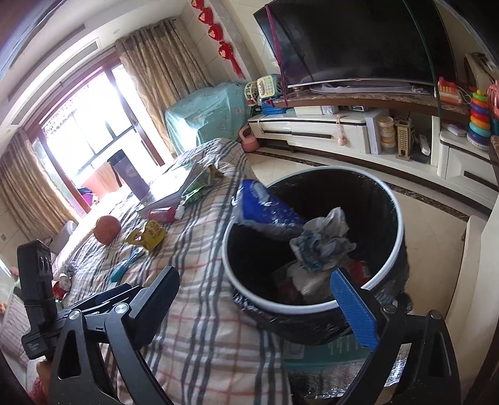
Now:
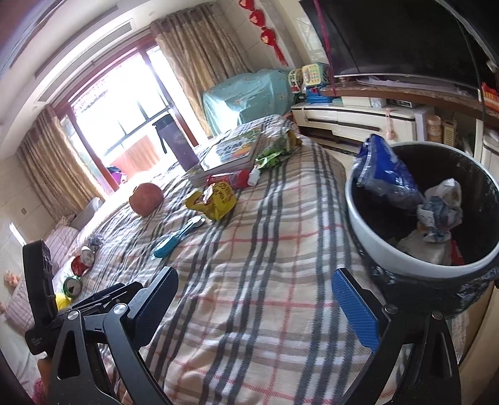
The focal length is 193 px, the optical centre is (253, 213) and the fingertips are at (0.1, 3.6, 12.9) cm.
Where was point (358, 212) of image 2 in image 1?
[228, 250]
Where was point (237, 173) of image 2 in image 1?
[167, 209]
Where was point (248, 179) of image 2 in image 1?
[175, 214]
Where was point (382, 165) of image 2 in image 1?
[249, 208]
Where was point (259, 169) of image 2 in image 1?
[183, 204]
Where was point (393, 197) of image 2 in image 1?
[269, 232]
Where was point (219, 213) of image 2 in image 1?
[150, 247]
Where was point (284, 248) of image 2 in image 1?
[186, 275]
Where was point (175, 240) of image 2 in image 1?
[123, 268]
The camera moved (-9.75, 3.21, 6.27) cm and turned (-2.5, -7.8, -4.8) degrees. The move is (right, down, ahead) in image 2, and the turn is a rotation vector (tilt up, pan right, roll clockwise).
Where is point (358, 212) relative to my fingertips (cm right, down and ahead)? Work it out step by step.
Same point in image 1: (228, 250)
Lens distortion: too large to triangulate
Depth by eye ≈ 15.7 cm
Right of the camera ≈ 9.6 cm
Down from the camera ≈ -0.1 cm
From the fingertips = (right, down, depth) − fingertips = (9.6, -0.1, 15.7) − (0.1, 3.6, 12.9) = (9.5, -3.7, 2.8) cm
Is that point where the fingertips would close? no
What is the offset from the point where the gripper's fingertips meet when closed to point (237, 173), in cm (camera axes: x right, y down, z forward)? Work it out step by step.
Same point in image 1: (167, 209)
Lens distortion: too large to triangulate
Depth by eye ≈ 31.9 cm
Right of the camera = (x − centre x) × depth ÷ focal length = (237 − 253) × 31.9 ÷ 193 = -2.6 cm
Down from the camera = (y − centre y) × depth ÷ focal length = (173 − 213) × 31.9 ÷ 193 = -6.6 cm
From the fingertips = (right, down, depth) − fingertips = (-2.6, -6.6, 31.9) − (0.1, 3.6, 12.9) = (-2.7, -10.2, 19.0) cm
Is that point where the fingertips would close? no
